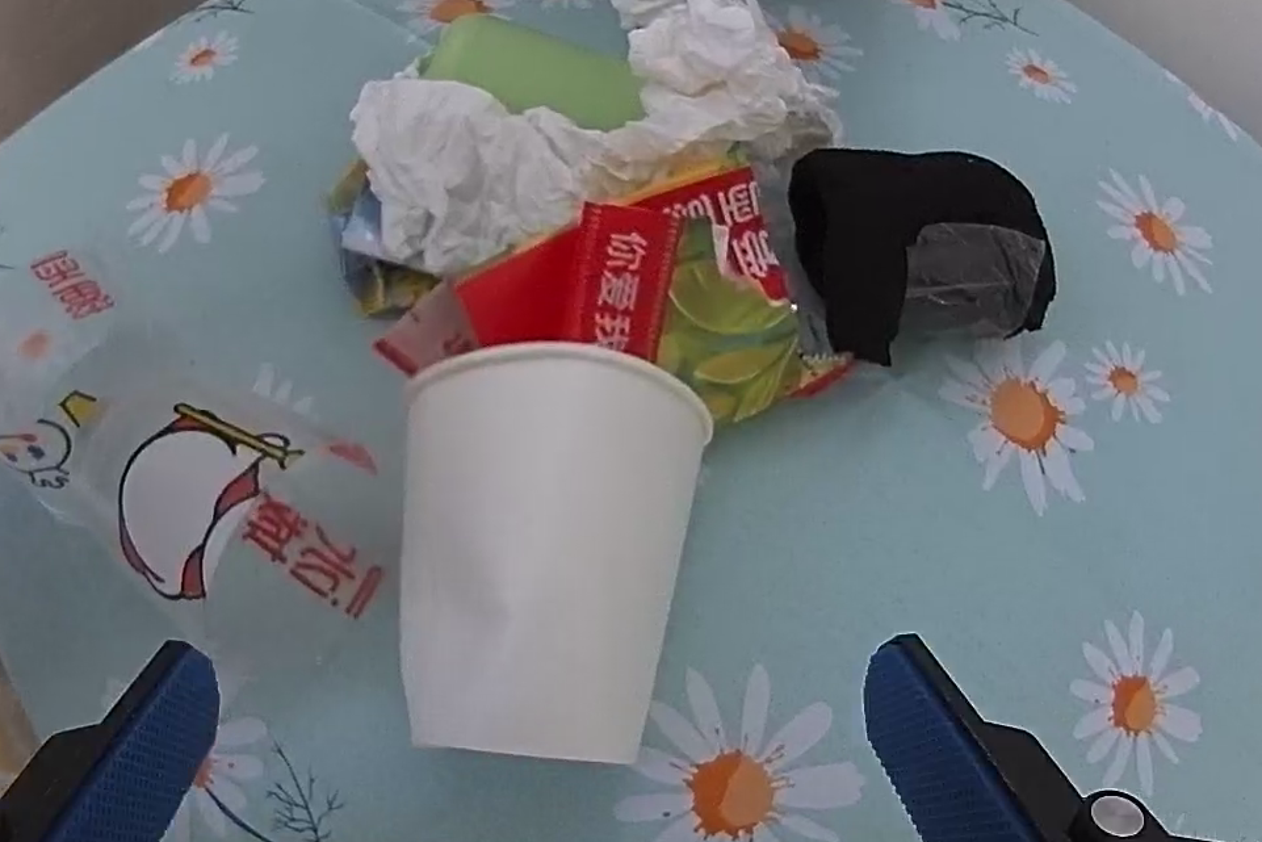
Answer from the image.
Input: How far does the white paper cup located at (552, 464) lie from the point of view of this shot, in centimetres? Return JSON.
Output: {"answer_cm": 17.7}
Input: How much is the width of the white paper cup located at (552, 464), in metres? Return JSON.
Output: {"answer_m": 0.065}
